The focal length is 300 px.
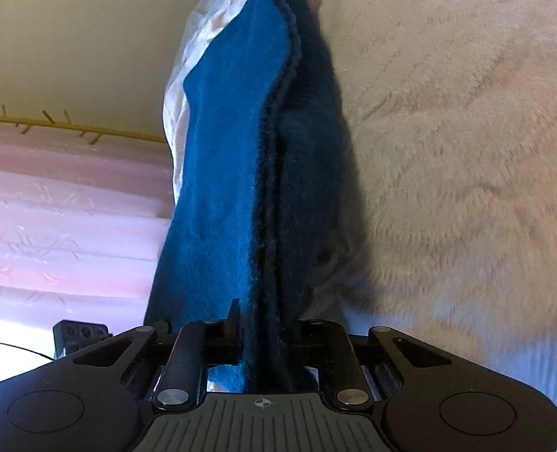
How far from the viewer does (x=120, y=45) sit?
121.1cm

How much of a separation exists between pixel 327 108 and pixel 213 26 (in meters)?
0.568

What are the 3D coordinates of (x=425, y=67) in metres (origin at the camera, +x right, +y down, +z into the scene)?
(0.093, -0.100, 0.158)

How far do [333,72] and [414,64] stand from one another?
0.079 metres

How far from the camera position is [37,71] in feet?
3.721

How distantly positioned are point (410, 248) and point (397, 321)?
0.124 feet

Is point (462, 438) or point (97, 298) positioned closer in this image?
point (462, 438)

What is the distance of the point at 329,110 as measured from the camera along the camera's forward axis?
203mm

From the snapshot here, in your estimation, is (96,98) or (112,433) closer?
(112,433)

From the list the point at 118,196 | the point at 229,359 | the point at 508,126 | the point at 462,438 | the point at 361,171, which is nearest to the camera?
the point at 462,438

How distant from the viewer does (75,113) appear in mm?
1411

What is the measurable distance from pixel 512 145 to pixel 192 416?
0.516 ft

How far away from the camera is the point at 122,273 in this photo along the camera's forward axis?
100.6 cm

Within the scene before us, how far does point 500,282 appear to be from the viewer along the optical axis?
0.104 m

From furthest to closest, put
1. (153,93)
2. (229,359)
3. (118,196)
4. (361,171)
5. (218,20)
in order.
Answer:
(153,93)
(118,196)
(218,20)
(361,171)
(229,359)

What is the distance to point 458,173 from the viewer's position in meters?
0.131

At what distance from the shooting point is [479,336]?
0.350 ft

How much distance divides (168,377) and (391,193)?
0.480 ft

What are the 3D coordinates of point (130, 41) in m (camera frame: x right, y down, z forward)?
(-0.734, -0.950, 1.211)

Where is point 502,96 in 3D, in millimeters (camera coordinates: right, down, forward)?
(113, -66, 113)

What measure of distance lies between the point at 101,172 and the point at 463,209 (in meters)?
1.469

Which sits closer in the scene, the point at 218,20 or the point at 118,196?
the point at 218,20

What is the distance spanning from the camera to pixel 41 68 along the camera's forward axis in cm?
113.1
